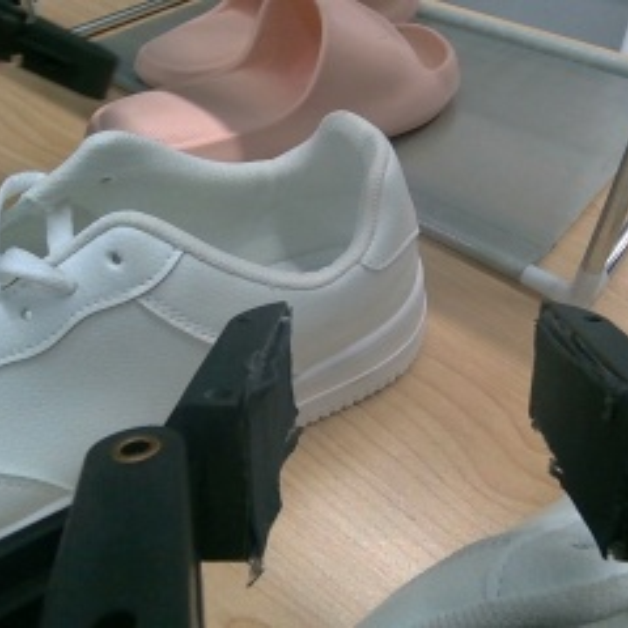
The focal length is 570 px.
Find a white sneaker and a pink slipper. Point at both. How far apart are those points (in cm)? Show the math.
White sneaker: at (30, 351), depth ≈ 16.5 cm
Pink slipper: at (333, 58), depth ≈ 33.5 cm
Offset across the image ≈ 18.0 cm
Depth offset = 33.5 − 16.5 = 17.0 cm
Straight-line distance = √(offset across the image² + depth offset²) = √(18.0² + 17.0²) = 24.8 cm
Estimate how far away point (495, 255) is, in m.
0.291
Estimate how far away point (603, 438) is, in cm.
7.9
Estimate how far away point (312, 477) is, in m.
0.221
